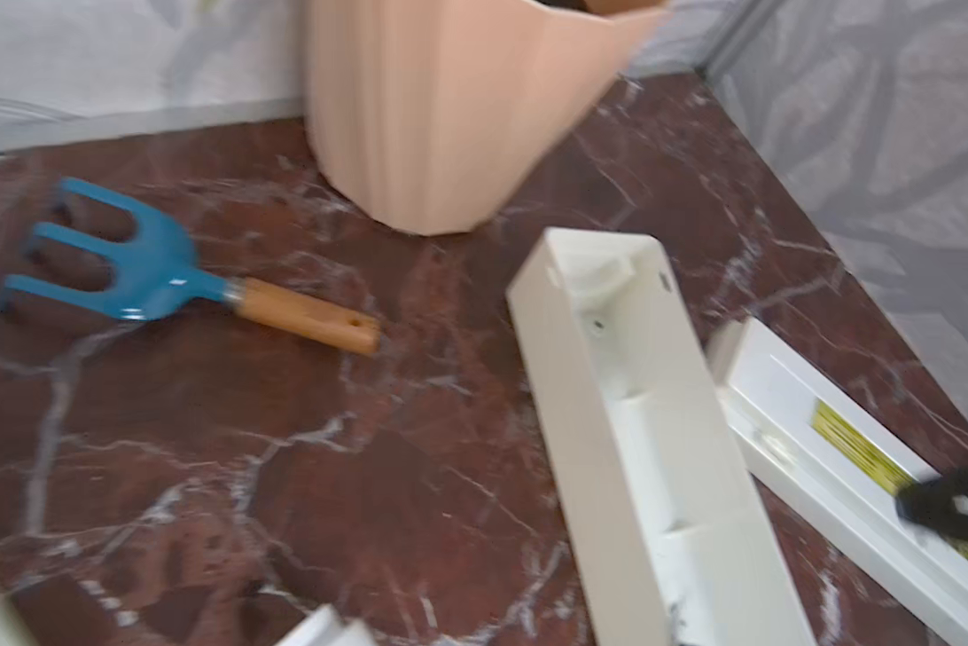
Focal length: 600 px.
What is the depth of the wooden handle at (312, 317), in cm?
33.1
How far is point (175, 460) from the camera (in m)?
0.301
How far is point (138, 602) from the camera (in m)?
0.269
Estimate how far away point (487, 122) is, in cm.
31.8
